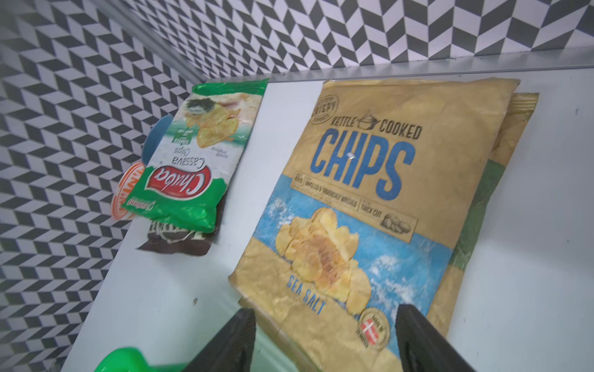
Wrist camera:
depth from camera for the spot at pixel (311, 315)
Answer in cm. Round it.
21 cm

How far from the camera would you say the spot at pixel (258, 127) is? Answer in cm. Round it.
38 cm

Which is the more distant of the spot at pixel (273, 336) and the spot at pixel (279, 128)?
The spot at pixel (279, 128)

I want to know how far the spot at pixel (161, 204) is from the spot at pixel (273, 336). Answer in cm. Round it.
27 cm

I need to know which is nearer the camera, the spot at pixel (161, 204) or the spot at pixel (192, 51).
The spot at pixel (161, 204)

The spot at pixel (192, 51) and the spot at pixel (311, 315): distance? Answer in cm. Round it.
54 cm

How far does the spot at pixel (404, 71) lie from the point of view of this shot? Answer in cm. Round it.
27 cm

